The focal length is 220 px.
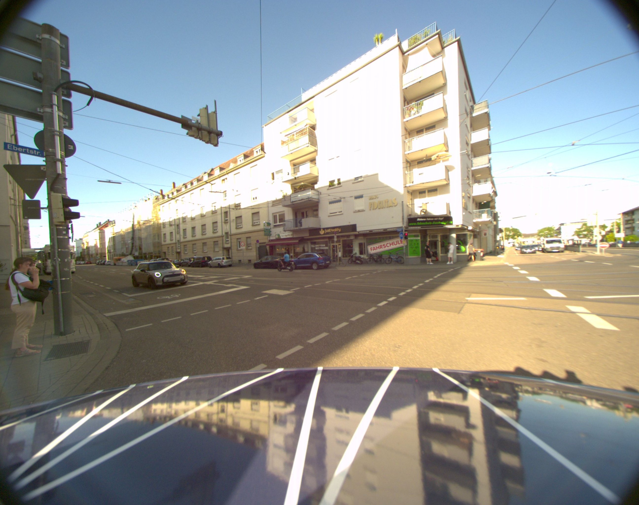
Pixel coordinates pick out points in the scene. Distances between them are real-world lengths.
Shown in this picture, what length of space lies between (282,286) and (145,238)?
2434 inches

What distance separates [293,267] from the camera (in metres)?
18.0

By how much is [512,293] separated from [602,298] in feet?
5.82

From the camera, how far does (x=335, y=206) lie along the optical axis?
22.7 metres

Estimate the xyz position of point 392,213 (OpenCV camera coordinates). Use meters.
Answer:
(6.12, -3.56, 19.14)

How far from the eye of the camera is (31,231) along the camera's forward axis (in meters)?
52.1

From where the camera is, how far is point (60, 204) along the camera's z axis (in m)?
4.64

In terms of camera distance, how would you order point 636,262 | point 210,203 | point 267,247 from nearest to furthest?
point 636,262 < point 267,247 < point 210,203

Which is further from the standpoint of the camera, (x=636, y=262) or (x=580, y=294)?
(x=636, y=262)

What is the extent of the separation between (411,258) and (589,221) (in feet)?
83.4

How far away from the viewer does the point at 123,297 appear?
1055 cm

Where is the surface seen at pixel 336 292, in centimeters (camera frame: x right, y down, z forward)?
(59, 140, 842)

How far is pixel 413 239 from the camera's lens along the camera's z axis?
20.0m

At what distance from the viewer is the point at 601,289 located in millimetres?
6909

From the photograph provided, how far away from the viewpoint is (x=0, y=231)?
57.8 feet

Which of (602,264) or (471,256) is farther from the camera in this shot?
(471,256)

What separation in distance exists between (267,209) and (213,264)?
1087 cm

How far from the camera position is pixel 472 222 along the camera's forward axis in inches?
907

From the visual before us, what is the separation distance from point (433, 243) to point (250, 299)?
24.3 m

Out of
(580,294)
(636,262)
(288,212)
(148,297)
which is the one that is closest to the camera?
(580,294)

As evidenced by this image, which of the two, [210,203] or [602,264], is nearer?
[602,264]

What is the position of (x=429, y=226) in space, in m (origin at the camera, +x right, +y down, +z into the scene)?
(8.99, -2.37, 18.63)

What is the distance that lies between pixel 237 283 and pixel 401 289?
29.1 ft
